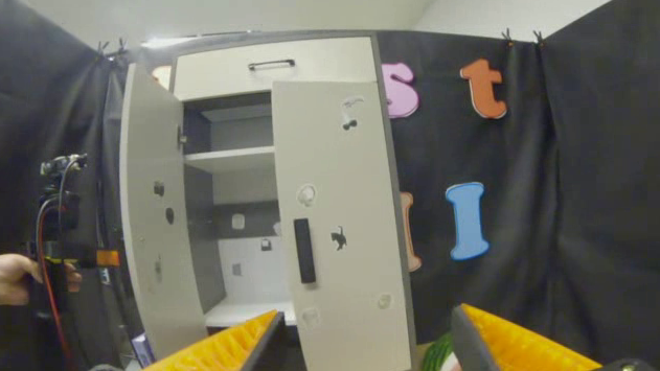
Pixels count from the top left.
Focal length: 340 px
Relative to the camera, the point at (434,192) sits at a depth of 1131 mm.
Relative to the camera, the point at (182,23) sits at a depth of 2384 mm.
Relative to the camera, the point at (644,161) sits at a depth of 741 mm.
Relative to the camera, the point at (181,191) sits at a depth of 722 mm.
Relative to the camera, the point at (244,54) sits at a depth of 772 mm.
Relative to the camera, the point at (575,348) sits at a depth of 945 mm.
